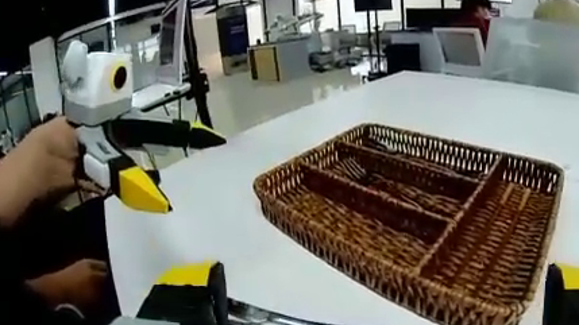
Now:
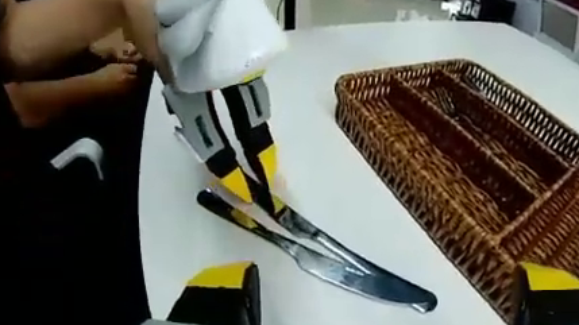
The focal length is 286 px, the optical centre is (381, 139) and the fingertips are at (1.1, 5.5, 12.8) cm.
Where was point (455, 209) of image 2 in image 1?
[372, 258]
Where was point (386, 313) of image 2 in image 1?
out of view
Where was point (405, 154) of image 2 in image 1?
[322, 228]
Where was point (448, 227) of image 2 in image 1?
[376, 274]
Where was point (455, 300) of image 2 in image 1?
out of view
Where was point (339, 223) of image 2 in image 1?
[288, 301]
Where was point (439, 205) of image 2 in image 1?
[362, 260]
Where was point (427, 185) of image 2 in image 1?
[345, 247]
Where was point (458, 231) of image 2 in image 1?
[383, 275]
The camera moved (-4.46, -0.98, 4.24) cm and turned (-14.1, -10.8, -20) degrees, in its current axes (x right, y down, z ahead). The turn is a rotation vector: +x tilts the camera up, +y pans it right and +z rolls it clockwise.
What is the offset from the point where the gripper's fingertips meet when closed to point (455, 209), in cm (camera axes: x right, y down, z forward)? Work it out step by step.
In image 1: (372, 258)
Lens distortion: too large to triangulate
Depth: about 20.9 cm
Right of the camera: about 5.7 cm
Down from the camera: about 5.4 cm
From the fingertips = (right, down, depth) - fingertips = (5.7, 5.4, 20.9) - (1.1, 5.5, 12.8) = (4.6, -0.1, 8.1) cm
Between the fingers? no
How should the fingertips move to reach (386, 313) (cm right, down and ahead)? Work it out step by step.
In image 1: out of view, so can't triangulate
Depth: about 18.0 cm
Right of the camera: about 0.4 cm
Down from the camera: about 12.7 cm
From the fingertips = (right, down, depth) - fingertips = (0.4, 12.7, 18.0) - (1.1, 5.5, 12.8) = (-0.7, 7.2, 5.2) cm
Between the fingers? no
